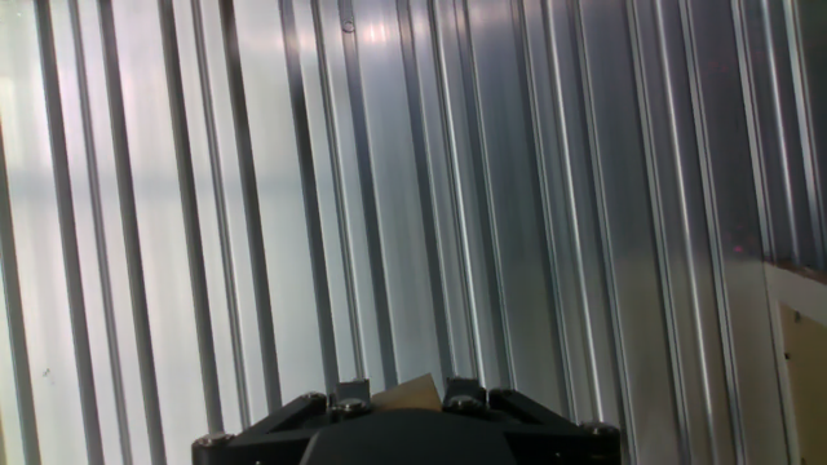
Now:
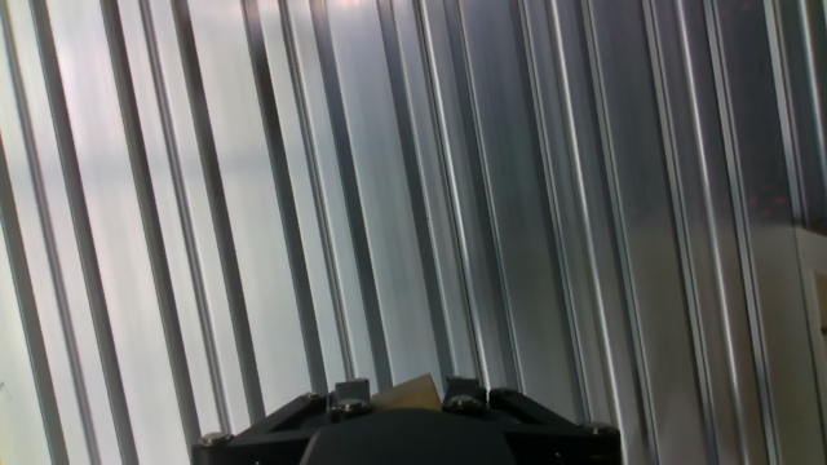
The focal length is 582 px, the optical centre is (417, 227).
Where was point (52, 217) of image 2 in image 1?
[106, 227]
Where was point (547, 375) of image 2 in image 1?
[539, 386]
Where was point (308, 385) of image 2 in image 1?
[322, 386]
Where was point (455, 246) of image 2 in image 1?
[461, 267]
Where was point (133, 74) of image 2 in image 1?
[186, 104]
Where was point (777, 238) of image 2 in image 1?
[747, 272]
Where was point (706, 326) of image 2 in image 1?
[682, 348]
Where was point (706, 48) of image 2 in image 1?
[686, 102]
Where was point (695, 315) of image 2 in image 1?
[673, 338]
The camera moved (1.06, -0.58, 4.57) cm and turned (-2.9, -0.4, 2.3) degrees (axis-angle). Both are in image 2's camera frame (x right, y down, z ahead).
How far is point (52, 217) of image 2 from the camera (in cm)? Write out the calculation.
Same point in image 1: (106, 227)
Lens distortion: small
With the camera's turn undone = (106, 227) rotated by (2.9, 0.4, -2.3) degrees = (111, 210)
Shift in x = 111 - 52 = 59 px
Pixels from centre = 111 - 417 = -306 px
Depth = (focal length * move right - pixels from centre * move ahead) / shift = (582 * 1.06 - (-306) * 4.57) / 59 = (616.92 - (-1398.42)) / 59 = 2015.34 / 59 = 34.2 cm
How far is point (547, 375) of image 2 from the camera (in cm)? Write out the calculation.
Same point in image 1: (539, 386)
Lens distortion: small
With the camera's turn undone = (539, 386) rotated by (2.9, 0.4, -2.3) degrees = (547, 350)
Shift in y = 350 - 375 = -25 px
Pixels from centre = 350 - 227 = 123 px
Depth = (focal length * move down - pixels from centre * move ahead) / shift = (582 * (-0.58) - 123 * 4.57) / (-25) = (-337.56 - 562.11) / (-25) = -899.67 / (-25) = 36.0 cm
